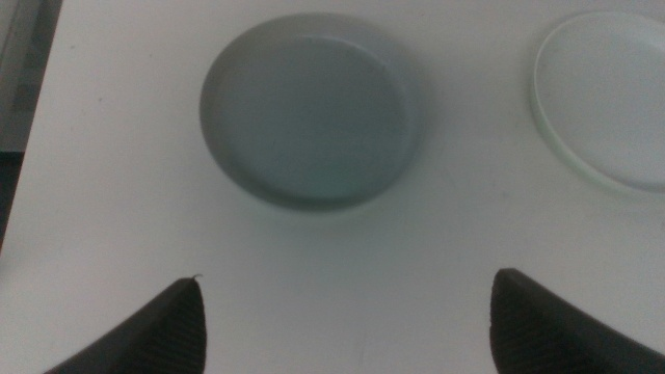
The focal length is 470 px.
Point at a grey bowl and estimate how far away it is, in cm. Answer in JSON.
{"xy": [311, 109], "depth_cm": 39.5}
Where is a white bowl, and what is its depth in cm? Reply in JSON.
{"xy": [609, 94], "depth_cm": 42.5}
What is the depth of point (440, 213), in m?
0.372
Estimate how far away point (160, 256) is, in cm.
34.3
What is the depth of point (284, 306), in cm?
33.6
